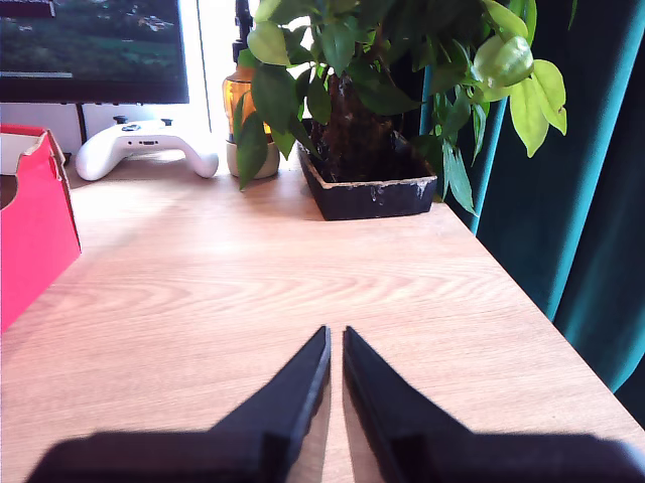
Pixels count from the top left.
In camera coordinates, the white game controller at column 146, row 146 has a depth of 20.9 in.
The estimated depth of the red shoebox at column 35, row 226 from the camera is 13.2 in.
The white game controller at column 146, row 146 lies at a distance from the red shoebox at column 35, row 226 of about 8.6 in.
From the lens, the potted plant at column 354, row 131 is about 19.4 in away.
From the camera's viewpoint, the closer of the spot at pixel column 23, row 57 and the spot at pixel column 313, row 199 is the spot at pixel column 23, row 57.
Between the spot at pixel column 23, row 57 and the potted plant at column 354, row 131, the distance is 12.0 in.
